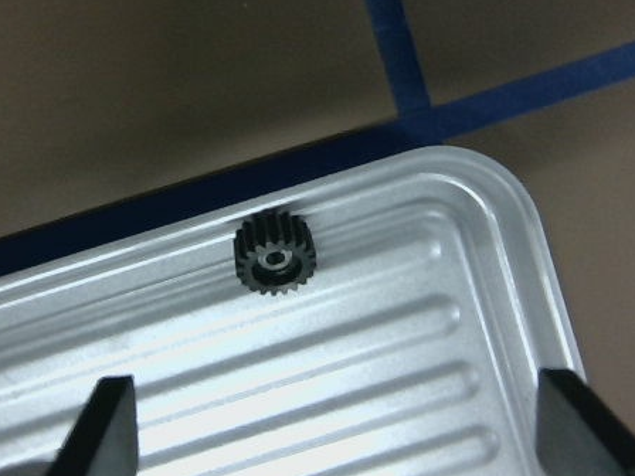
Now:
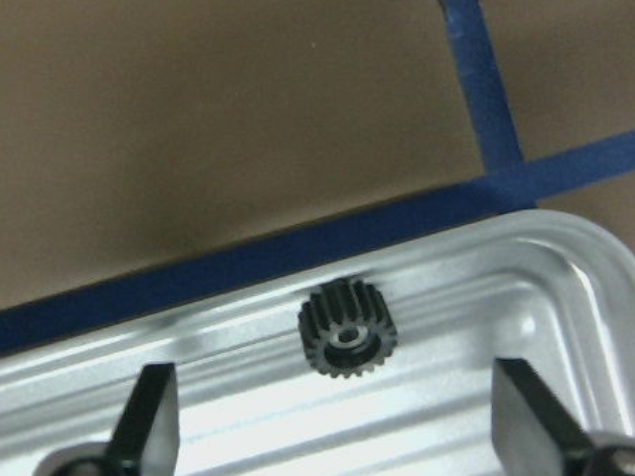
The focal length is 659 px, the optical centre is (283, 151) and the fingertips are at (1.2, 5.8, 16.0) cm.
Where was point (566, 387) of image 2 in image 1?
[471, 303]
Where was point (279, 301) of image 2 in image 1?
[218, 231]
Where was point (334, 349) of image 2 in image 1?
[263, 269]
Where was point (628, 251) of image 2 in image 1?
[519, 182]
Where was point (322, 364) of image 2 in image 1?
[252, 282]
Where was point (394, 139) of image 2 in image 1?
[318, 88]
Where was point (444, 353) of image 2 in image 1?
[363, 273]
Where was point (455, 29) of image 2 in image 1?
out of view
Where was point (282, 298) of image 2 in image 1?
[220, 228]
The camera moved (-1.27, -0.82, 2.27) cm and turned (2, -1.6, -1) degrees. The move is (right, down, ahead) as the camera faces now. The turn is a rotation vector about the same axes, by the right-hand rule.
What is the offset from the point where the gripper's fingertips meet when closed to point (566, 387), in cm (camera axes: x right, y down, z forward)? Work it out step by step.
In image 1: (471, 303)
Lens distortion: small
With the camera's turn undone = (471, 303) rotated by (-2, 1.6, 1) degrees = (490, 332)
Disparity in x = 490 - 566 = -76 px
Pixels from centre = 490 - 283 = 207 px
Depth = (focal length * move right - pixels from centre * move ahead) / disparity = (659 * (-1.27) - 207 * 2.27) / (-76) = (-836.93 - 469.89) / (-76) = -1306.82 / (-76) = 17.2 cm
Right of the camera = (x - centre x) * depth / focal length = (566 - 283) * 17.2 / 659 = 7.4 cm
Down from the camera = (y - centre y) * depth / focal length = (387 - 151) * 17.2 / 659 = 6.2 cm
Offset = (right, down, depth) - fingertips = (7.4, 6.2, 17.2) - (1.2, 5.8, 16.0) = (6.2, 0.4, 1.2) cm
Between the fingers? no
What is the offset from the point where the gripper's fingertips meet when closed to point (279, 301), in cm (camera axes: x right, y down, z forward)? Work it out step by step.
In image 1: (218, 231)
Lens distortion: small
With the camera's turn undone = (218, 231) rotated by (-2, 1.6, 1) degrees = (235, 253)
Disparity in y = 253 - 301 = -48 px
Pixels from centre = 253 - 151 = 102 px
Depth = (focal length * move down - pixels from centre * move ahead) / disparity = (659 * (-0.82) - 102 * 2.27) / (-48) = (-540.38 - 231.54) / (-48) = -771.92 / (-48) = 16.1 cm
Right of the camera = (x - centre x) * depth / focal length = (279 - 283) * 16.1 / 659 = -0.1 cm
Down from the camera = (y - centre y) * depth / focal length = (301 - 151) * 16.1 / 659 = 3.7 cm
Offset = (right, down, depth) - fingertips = (-0.1, 3.7, 16.1) - (1.2, 5.8, 16.0) = (-1.3, -2.1, 0.1) cm
Between the fingers? no
